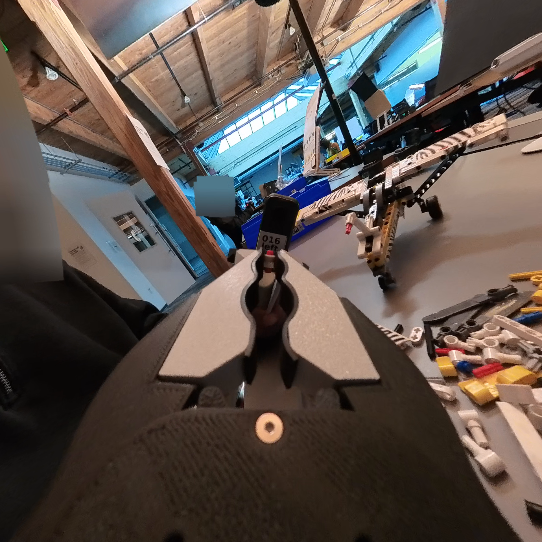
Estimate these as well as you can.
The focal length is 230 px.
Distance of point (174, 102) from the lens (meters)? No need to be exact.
4.8 meters
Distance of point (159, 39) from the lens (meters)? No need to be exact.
3.2 meters
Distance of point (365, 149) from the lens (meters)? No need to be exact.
3.2 meters
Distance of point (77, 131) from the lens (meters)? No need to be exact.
3.6 meters
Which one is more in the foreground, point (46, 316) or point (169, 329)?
point (169, 329)
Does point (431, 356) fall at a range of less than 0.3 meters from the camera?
yes
